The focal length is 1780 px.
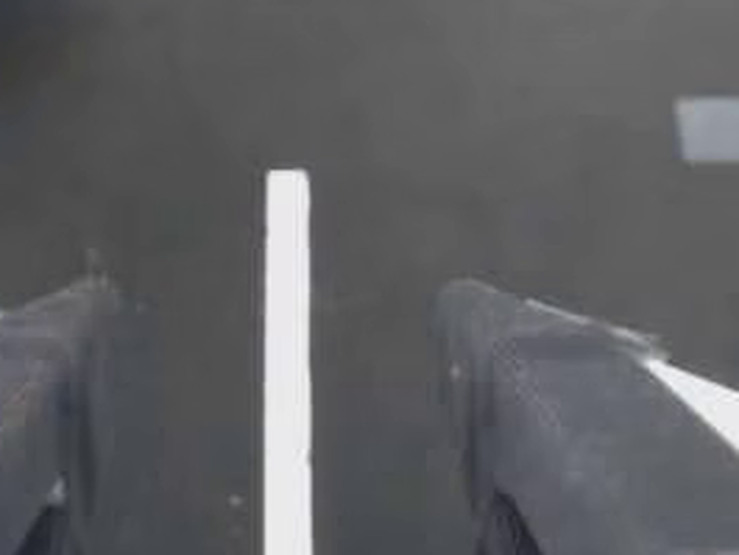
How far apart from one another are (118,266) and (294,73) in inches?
2.63

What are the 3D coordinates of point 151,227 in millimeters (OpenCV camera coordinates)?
(-50, -11, 405)

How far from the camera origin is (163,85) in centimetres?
42.6

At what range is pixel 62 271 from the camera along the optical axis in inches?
15.68

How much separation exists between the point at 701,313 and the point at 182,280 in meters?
0.115

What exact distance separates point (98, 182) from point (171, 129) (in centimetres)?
2.2

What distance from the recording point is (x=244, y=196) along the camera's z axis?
40.9 centimetres

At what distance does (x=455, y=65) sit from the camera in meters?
0.430

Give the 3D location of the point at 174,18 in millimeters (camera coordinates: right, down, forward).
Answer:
(-48, -64, 437)

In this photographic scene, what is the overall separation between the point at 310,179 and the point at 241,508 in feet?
0.275

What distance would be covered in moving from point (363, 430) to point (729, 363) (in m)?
0.081

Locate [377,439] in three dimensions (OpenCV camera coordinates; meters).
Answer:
(0.002, 0.034, 0.377)

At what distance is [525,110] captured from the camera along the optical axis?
423 mm

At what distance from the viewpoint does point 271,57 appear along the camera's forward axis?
430mm

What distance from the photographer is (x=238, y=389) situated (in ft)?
1.257

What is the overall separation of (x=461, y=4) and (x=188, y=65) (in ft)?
0.228

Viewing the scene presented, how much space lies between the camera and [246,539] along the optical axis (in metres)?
0.365

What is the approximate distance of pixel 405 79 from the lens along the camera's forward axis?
0.428 m
